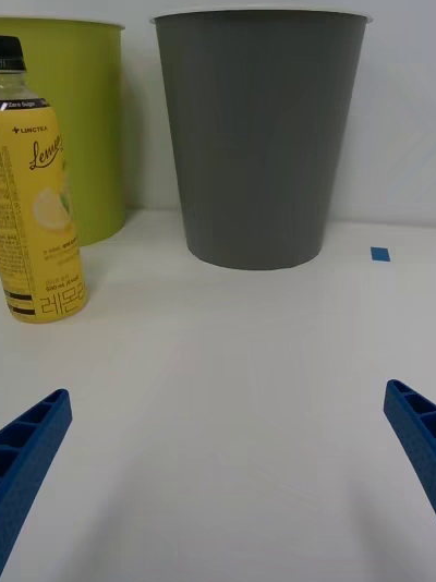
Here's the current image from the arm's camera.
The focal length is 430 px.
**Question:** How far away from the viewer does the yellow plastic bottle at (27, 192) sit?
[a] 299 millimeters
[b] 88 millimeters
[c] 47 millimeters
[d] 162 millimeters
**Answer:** a

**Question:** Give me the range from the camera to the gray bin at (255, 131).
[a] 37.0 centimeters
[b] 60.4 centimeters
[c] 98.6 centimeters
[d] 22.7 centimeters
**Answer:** a

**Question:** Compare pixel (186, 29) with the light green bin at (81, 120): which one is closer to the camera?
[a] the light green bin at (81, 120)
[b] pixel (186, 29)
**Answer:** b

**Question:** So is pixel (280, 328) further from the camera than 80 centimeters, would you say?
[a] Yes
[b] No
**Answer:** b

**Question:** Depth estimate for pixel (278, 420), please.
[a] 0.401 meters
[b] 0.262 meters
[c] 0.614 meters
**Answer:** b

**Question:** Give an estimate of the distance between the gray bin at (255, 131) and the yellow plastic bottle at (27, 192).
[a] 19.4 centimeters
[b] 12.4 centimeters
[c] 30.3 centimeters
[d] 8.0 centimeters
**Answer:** a

